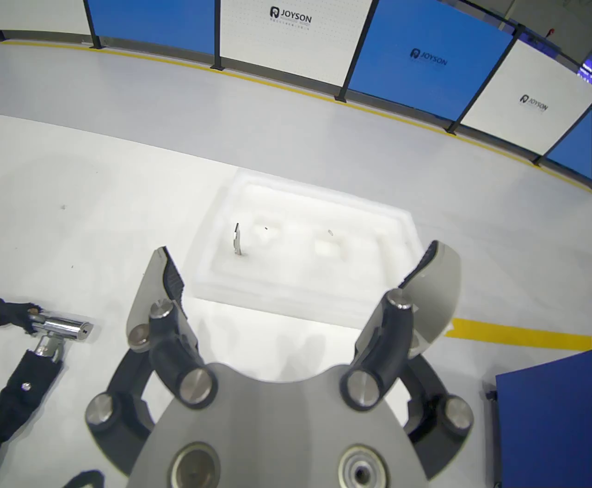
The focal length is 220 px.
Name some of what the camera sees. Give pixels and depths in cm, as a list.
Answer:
- keyhole (86, 329): 20.5 cm
- key (237, 240): 26.6 cm
- foam tray (296, 301): 24.2 cm

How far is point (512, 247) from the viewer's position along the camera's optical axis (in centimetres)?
147.5

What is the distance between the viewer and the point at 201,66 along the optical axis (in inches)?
98.36

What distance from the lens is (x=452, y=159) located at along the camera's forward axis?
7.236 feet

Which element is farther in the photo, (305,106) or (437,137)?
(437,137)

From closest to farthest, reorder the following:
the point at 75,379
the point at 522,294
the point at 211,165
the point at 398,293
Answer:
the point at 398,293, the point at 75,379, the point at 211,165, the point at 522,294

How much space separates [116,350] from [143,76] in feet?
9.401

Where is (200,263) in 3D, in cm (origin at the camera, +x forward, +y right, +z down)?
(24.1, -9.9, 3.1)

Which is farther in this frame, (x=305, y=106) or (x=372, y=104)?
(x=372, y=104)

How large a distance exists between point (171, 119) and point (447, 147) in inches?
110.07

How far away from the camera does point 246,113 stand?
197.0cm

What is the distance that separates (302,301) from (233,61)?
3077 millimetres

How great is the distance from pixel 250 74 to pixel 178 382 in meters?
3.171

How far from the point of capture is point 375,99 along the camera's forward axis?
2536 millimetres

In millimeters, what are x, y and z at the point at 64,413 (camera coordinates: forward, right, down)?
(167, -194, 154)

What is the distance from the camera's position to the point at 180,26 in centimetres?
223.7

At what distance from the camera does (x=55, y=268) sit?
23.9cm

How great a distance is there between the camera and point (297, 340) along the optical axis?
251 mm
